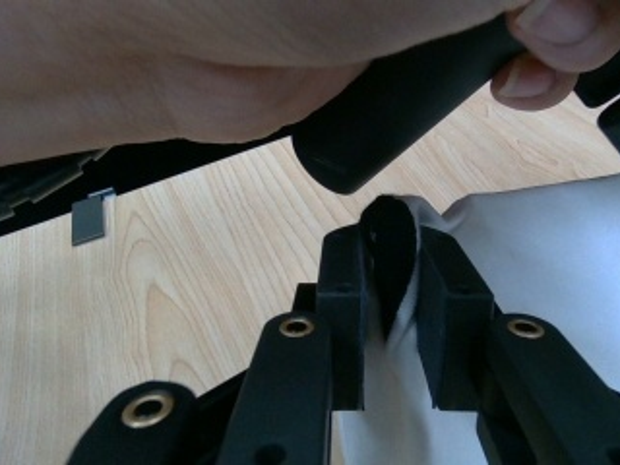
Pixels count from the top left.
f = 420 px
In this image, the depth of the point at (465, 340) is roughly 0.089 m.
From the viewpoint of this photo, the point at (175, 276) is 0.267 m away.
The photo places the point at (541, 179) at a depth of 0.282 m.
The camera is separated from the point at (161, 372) by 0.224 m.
The point at (14, 121) has a depth from the camera of 0.050 m.
From the lens, the point at (237, 328) is about 0.236 m away.
